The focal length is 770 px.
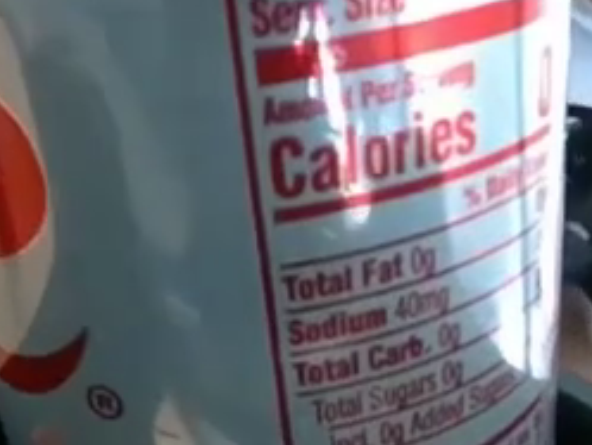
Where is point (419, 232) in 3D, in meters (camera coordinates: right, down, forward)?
(0.010, 0.001, 0.069)

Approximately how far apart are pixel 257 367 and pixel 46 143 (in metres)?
0.027

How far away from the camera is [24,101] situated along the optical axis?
6.3 centimetres

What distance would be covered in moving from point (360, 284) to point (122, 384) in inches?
0.93

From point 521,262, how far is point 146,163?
3.7 cm

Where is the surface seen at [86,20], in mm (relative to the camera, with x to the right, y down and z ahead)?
(-17, -16, 60)

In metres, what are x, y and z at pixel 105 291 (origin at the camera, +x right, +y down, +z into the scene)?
(-0.017, 0.006, 0.067)

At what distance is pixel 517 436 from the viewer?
0.081 m

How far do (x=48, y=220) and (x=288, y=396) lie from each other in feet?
0.087

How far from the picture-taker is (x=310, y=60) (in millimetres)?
64

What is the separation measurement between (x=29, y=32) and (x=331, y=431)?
44mm

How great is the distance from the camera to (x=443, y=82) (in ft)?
0.221

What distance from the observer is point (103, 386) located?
0.229 ft

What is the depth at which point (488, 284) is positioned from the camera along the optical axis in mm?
73

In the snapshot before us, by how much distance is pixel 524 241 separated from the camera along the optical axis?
0.075 m

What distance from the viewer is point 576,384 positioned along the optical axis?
0.101 meters

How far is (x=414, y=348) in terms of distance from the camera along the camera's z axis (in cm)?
7.1
